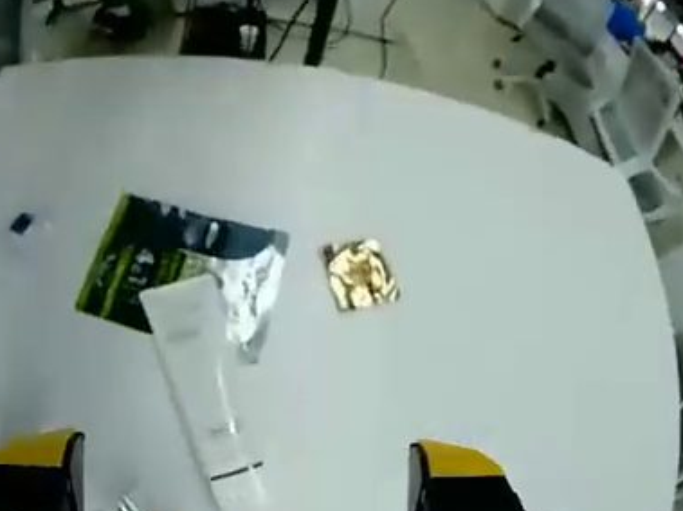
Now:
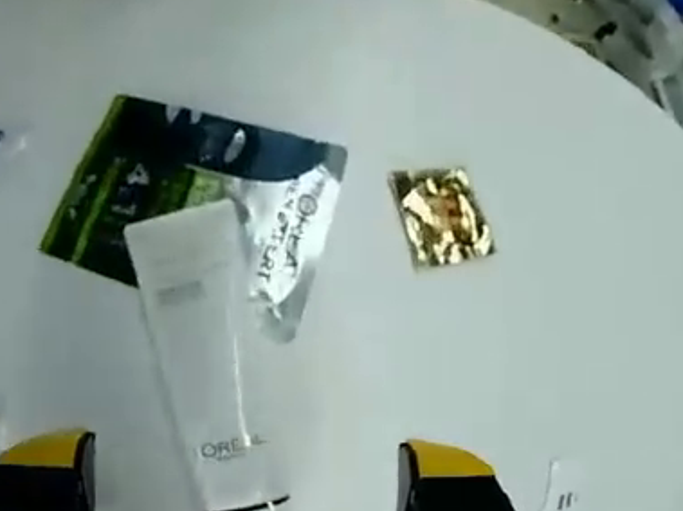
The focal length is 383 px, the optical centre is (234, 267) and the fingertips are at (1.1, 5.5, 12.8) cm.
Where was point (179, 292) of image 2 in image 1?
[182, 336]
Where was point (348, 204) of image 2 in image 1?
[290, 271]
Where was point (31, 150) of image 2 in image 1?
[55, 231]
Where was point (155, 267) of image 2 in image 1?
[164, 319]
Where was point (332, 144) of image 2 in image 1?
[278, 230]
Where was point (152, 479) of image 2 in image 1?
[169, 462]
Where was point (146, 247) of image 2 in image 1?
[157, 306]
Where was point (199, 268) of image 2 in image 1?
[194, 320]
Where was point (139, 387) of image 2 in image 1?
[156, 401]
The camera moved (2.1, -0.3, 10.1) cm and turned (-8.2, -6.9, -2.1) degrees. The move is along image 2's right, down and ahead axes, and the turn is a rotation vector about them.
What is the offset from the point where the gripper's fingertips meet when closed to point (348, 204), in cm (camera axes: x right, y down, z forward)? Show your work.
Same point in image 1: (290, 271)
Lens distortion: too large to triangulate
Depth by eye ≈ 21.2 cm
Right of the camera ≈ 6.6 cm
Down from the camera ≈ -3.7 cm
Offset = (right, down, depth) - fingertips = (6.6, -3.7, 21.2) - (1.1, 5.5, 12.8) = (5.5, -9.2, 8.4) cm
Would the fingertips close on that exact spot? no
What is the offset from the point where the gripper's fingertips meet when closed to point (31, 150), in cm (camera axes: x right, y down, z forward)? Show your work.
Same point in image 1: (55, 231)
Lens distortion: too large to triangulate
Depth by eye ≈ 22.7 cm
Right of the camera ≈ -14.0 cm
Down from the camera ≈ -8.1 cm
Offset = (right, down, depth) - fingertips = (-14.0, -8.1, 22.7) - (1.1, 5.5, 12.8) = (-15.1, -13.6, 9.9) cm
Would the fingertips close on that exact spot? no
